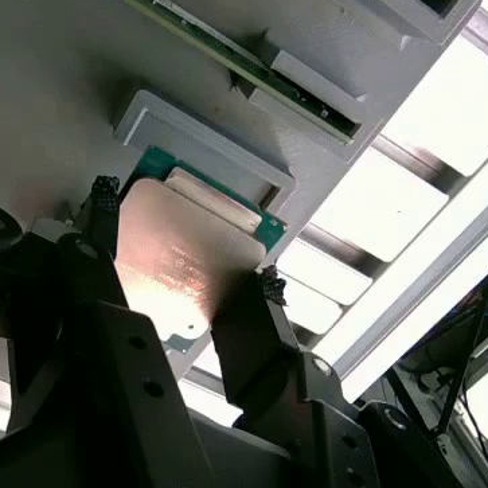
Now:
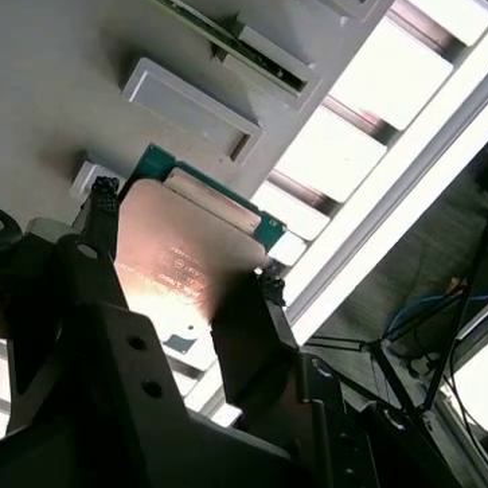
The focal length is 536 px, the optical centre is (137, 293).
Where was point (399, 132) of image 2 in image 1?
[465, 178]
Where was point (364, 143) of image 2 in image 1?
[421, 190]
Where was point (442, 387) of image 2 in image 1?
[455, 406]
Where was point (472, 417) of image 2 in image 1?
[483, 435]
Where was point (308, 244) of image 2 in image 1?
[345, 308]
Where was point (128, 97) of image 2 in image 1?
[121, 141]
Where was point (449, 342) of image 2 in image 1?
[464, 359]
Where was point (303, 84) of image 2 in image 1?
[354, 126]
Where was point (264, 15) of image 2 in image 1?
[301, 33]
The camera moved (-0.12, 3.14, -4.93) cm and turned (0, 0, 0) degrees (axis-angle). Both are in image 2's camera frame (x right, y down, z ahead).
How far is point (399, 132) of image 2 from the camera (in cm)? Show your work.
In image 1: (465, 178)
Lens distortion: small
Corrected for the turn = (465, 178) rotated by (0, 0, 0) degrees = (465, 178)
Shift in x = 465 - 399 = 66 px
Pixels from centre = 465 - 137 = 328 px
Depth = (focal length * move right - pixels from centre * move ahead) / shift = (536 * (-0.12) - 328 * (-4.93)) / 66 = (-64.32 - (-1617.04)) / 66 = 1552.72 / 66 = 23.5 cm
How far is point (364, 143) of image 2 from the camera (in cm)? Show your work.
In image 1: (421, 190)
Lens distortion: small
Corrected for the turn = (421, 190) rotated by (0, 0, 0) degrees = (421, 190)
Shift in x = 421 - 364 = 57 px
Pixels from centre = 421 - 137 = 284 px
Depth = (focal length * move right - pixels from centre * move ahead) / shift = (536 * (-0.12) - 284 * (-4.93)) / 57 = (-64.32 - (-1400.12)) / 57 = 1335.8 / 57 = 23.4 cm
